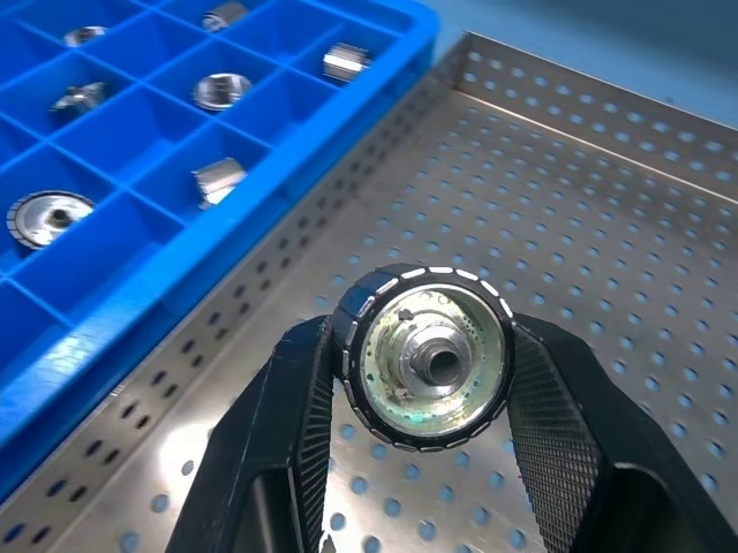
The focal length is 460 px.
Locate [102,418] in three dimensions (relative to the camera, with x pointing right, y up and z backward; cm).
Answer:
(-9.1, -5.0, -15.7)

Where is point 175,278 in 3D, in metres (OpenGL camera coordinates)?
(-0.069, -0.001, -0.168)

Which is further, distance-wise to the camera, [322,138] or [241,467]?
[322,138]

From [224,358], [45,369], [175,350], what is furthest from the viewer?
[224,358]

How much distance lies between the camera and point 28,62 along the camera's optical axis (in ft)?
0.954

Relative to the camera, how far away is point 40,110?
26.1cm

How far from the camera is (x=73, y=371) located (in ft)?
0.475

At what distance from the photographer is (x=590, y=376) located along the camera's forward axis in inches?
2.83

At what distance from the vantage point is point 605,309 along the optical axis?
24.5 centimetres

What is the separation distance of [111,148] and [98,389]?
0.506ft

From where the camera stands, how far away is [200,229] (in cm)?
18.2

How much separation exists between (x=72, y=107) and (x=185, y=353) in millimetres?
171

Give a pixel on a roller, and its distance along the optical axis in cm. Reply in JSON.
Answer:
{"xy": [428, 355], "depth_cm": 8.6}

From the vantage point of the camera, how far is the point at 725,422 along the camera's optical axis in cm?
21.5

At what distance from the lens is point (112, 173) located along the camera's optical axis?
26.1cm

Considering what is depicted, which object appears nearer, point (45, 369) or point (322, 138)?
point (45, 369)

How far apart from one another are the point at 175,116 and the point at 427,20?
0.528 feet

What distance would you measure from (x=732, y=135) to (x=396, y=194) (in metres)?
0.203
